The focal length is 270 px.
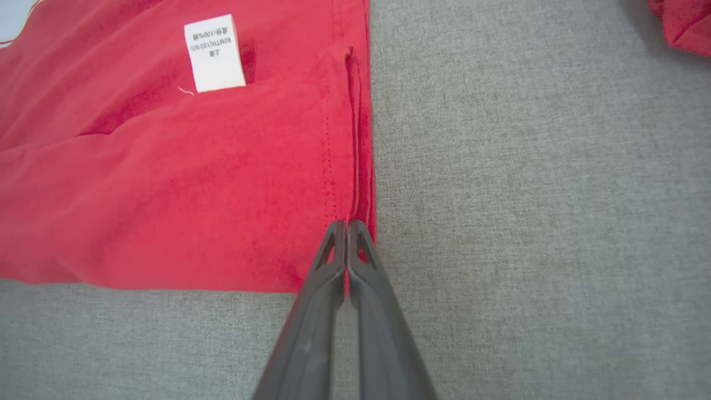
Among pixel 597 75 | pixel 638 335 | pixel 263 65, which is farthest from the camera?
pixel 263 65

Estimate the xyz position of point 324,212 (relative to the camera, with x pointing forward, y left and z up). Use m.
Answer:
(0.111, 0.012, -0.006)

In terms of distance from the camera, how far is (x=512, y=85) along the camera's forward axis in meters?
0.116

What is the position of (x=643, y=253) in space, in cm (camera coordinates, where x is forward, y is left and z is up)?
(9.1, -10.1, -1.9)

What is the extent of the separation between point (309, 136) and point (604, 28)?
143 mm

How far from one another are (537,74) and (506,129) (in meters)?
0.031

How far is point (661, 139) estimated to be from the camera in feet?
0.327

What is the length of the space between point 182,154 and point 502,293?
5.75 inches

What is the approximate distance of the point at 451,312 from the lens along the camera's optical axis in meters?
0.099

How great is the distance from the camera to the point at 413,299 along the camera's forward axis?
10.2cm

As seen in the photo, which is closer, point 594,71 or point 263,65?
point 594,71

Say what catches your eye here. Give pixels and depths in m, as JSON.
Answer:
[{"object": "stitched hem", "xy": [344, 138], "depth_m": 0.118}, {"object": "care label", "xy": [214, 53], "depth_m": 0.132}]

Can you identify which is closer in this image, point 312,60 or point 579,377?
point 579,377

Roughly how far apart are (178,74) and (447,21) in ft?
0.474

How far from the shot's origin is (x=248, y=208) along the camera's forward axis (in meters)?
0.118

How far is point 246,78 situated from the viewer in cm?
14.0

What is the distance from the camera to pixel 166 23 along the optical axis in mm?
166

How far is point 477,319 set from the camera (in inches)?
3.81
